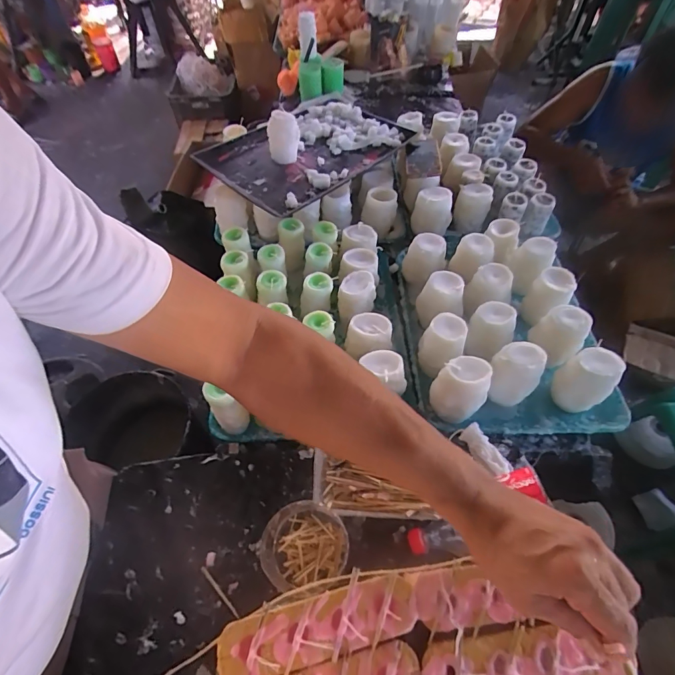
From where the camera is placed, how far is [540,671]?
12.35 inches

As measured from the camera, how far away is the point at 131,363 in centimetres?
117.5

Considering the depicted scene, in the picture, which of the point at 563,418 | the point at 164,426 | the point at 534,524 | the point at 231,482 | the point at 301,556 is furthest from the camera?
the point at 164,426

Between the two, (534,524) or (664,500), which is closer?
(534,524)

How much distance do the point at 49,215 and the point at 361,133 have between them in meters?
0.936

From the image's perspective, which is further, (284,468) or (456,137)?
(456,137)

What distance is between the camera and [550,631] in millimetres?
329

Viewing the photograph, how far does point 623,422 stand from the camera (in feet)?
2.189

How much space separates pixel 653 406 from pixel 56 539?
51.37 inches

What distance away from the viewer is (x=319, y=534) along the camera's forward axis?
0.530m

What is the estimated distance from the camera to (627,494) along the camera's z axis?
133.2 centimetres

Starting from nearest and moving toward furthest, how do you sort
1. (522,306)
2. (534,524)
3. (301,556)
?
(534,524) < (301,556) < (522,306)

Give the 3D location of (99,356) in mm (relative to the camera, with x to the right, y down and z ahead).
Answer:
(-679, 54, 1162)

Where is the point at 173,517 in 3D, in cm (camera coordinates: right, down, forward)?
(-22.9, 25.2, 57.0)

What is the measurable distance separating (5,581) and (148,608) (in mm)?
307

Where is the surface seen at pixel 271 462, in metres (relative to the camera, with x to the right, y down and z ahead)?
(-0.100, 0.189, 0.614)

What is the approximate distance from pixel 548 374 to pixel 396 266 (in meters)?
0.364

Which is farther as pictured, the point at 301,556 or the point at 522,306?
the point at 522,306

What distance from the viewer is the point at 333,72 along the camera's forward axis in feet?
4.083

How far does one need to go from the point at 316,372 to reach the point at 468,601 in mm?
229

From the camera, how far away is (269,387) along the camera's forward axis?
346mm

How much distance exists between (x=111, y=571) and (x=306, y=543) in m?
0.256

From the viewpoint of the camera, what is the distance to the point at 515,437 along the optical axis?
671 mm
